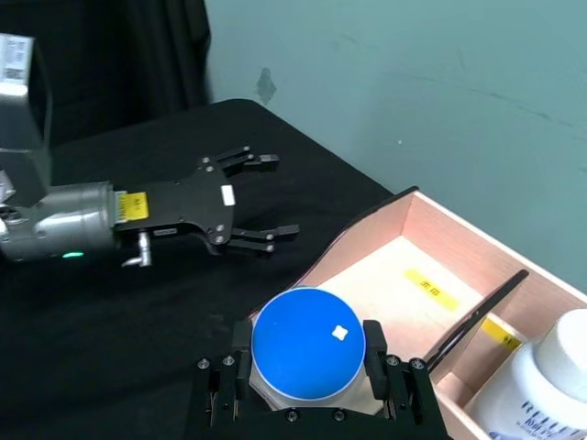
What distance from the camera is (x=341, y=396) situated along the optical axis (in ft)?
0.459

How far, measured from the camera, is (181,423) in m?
0.301

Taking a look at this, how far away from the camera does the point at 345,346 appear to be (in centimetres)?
14.7

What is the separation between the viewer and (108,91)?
0.831 metres

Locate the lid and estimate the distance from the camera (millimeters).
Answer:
[308, 345], 148 millimeters

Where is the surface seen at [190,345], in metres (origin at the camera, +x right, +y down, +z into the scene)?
(-0.099, 0.123, 0.354)

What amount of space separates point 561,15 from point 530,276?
0.748 feet

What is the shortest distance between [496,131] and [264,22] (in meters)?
0.454

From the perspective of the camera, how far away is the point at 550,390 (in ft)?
0.543

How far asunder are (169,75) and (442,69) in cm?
64.1

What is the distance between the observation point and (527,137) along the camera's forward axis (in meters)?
0.365

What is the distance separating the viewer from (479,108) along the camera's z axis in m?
0.394

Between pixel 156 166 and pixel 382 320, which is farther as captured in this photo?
pixel 156 166

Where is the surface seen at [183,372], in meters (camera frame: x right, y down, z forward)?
(-0.100, 0.142, 0.333)

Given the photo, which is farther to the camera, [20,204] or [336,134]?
[336,134]

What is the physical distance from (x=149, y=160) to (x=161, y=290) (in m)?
0.275

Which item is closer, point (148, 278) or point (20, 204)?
point (20, 204)

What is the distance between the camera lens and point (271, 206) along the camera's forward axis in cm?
51.6
